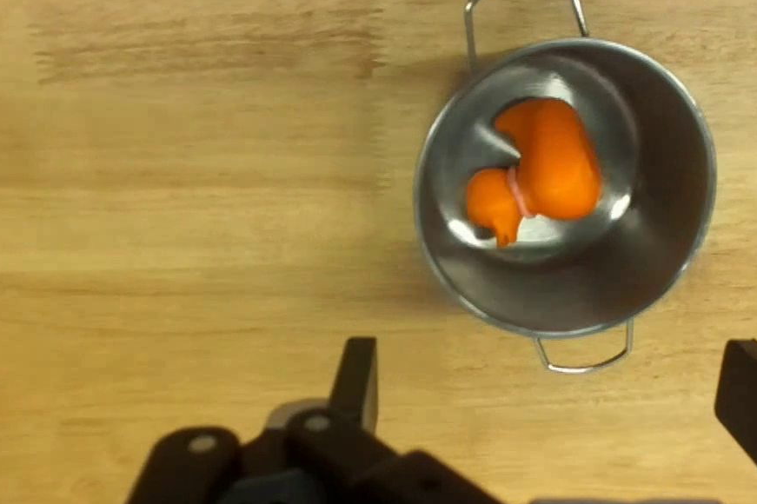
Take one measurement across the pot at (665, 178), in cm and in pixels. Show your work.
Actual size ≈ 9.9 cm
Opposite edges: (472, 311), (657, 64)
Apparent size = √((657 − 472)² + (311 − 64)²) = 309 px
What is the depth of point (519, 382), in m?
0.30
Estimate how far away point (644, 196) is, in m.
0.25
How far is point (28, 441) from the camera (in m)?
0.32
